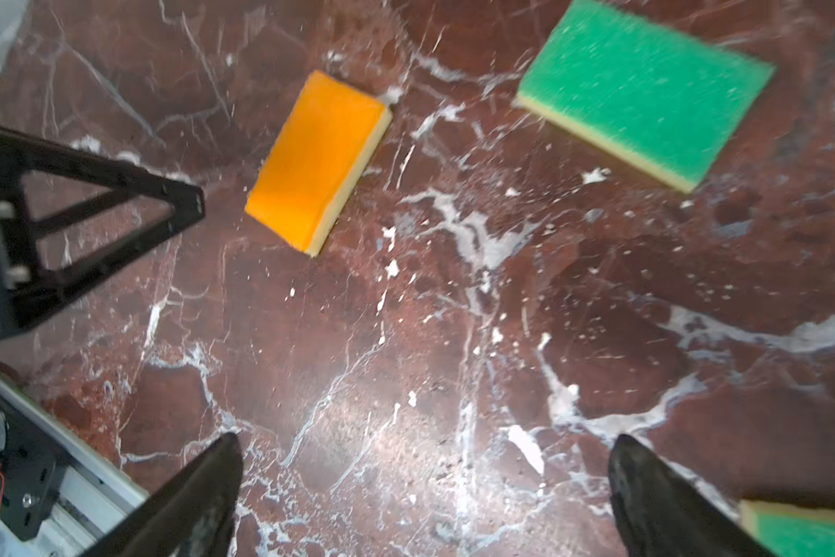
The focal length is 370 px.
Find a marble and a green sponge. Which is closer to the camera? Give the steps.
Marble: at (522, 289), depth ~ 23.1 cm
Green sponge: at (648, 92), depth ~ 20.8 cm
Compare the depths: 20.8 < 23.1
Closer: green sponge
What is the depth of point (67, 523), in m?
0.31
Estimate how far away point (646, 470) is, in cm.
7.9
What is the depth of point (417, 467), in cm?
23.2
